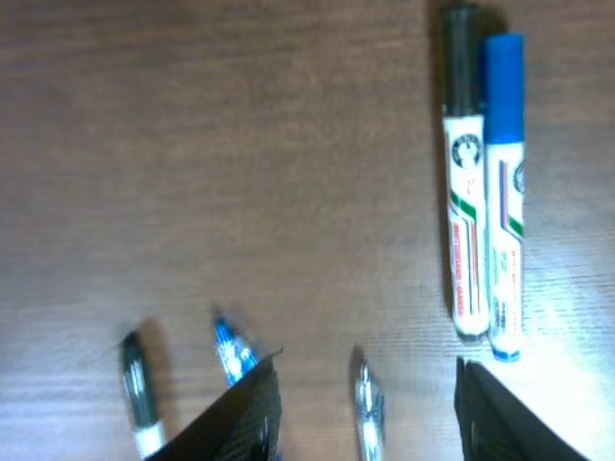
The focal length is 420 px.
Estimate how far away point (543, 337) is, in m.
0.205
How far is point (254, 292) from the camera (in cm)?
19.6
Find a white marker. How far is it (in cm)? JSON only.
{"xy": [460, 37], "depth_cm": 14.6}
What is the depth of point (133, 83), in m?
0.164
